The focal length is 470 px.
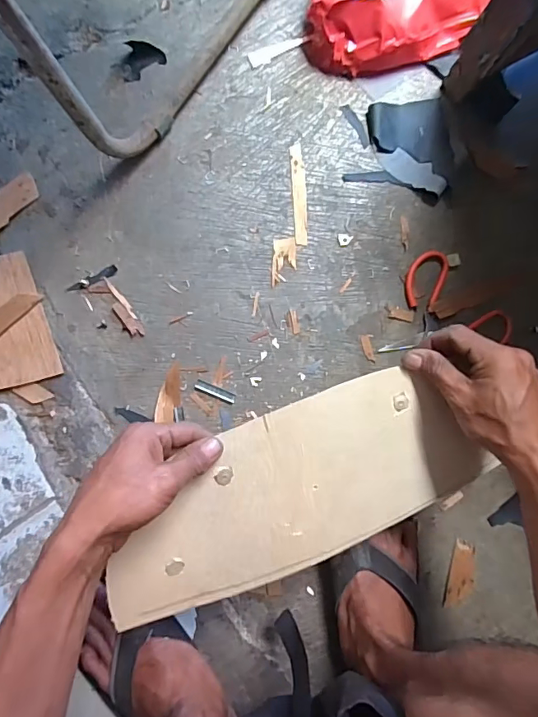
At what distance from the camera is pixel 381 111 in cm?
60.4

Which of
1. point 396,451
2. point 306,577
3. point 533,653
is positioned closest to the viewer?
point 533,653

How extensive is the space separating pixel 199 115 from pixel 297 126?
12.6cm

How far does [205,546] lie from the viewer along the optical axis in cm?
42.0

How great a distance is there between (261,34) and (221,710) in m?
0.784

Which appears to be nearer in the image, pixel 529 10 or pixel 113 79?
pixel 529 10

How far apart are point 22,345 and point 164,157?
28.9cm

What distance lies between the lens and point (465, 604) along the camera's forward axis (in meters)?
0.568

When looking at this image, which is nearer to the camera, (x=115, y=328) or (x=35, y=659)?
(x=35, y=659)

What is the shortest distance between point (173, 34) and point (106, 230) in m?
0.269

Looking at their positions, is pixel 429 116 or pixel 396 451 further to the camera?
pixel 429 116

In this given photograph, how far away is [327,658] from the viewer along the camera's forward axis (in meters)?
0.554

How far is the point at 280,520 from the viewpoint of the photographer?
430 mm

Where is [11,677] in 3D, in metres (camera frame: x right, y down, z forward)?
(-0.162, 0.201, 0.294)

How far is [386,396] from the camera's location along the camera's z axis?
17.00 inches

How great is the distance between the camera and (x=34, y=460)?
541 millimetres

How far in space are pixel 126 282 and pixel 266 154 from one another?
0.241m

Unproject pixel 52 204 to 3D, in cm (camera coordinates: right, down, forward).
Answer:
(-26.5, -18.9, 57.1)

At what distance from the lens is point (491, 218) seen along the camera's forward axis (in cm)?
60.0

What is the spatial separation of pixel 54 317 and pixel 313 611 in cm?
47.3

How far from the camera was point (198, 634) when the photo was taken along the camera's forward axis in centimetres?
54.0

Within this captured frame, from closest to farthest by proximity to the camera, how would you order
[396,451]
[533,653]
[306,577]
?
1. [533,653]
2. [396,451]
3. [306,577]

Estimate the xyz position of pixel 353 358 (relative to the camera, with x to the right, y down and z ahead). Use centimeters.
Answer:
(10.6, 0.1, 58.8)
